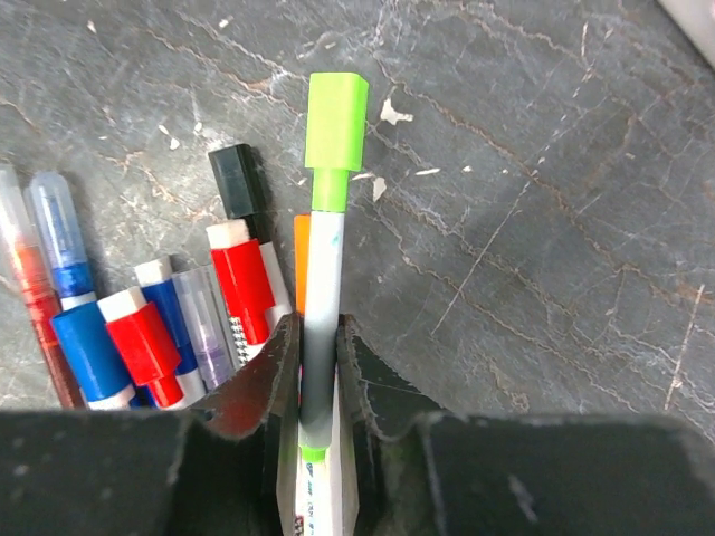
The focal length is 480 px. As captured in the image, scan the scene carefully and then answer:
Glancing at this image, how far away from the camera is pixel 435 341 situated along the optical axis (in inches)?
6.89

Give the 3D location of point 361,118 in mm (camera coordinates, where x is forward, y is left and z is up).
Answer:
(121, -1, 37)

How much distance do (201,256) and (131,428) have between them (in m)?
0.143

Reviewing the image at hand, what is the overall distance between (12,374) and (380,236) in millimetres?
150

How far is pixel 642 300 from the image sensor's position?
17.4 centimetres

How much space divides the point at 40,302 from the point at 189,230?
0.190 ft

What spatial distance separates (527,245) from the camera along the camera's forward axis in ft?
0.558

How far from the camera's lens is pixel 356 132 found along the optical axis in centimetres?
12.0

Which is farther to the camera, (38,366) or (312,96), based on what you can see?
(38,366)

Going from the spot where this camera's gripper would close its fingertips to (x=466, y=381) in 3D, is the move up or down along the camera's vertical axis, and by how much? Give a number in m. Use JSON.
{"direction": "down", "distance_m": 0.024}

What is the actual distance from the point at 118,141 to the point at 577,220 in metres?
0.160

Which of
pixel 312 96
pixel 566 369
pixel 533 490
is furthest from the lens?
pixel 566 369

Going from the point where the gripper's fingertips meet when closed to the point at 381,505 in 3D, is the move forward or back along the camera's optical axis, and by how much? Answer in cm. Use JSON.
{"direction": "back", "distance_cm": 9.3}

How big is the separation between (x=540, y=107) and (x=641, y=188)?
44 mm

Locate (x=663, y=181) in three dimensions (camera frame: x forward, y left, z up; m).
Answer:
(0.167, -0.102, 0.029)

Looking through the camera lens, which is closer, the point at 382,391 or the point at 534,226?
the point at 382,391

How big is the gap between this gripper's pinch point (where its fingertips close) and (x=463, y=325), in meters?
0.055

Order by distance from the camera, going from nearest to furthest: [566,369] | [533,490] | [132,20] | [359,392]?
[533,490], [359,392], [132,20], [566,369]

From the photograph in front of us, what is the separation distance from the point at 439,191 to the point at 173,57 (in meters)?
0.101

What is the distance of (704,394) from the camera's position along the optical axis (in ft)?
0.589

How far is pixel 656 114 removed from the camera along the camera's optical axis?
164 millimetres

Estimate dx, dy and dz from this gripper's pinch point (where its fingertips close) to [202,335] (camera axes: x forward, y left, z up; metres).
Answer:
(0.016, 0.042, -0.006)

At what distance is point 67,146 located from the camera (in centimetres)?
16.3

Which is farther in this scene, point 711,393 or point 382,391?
point 711,393

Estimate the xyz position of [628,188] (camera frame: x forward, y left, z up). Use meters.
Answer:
(0.167, -0.090, 0.027)

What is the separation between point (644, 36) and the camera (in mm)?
160

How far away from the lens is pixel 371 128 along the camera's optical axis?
16.3cm
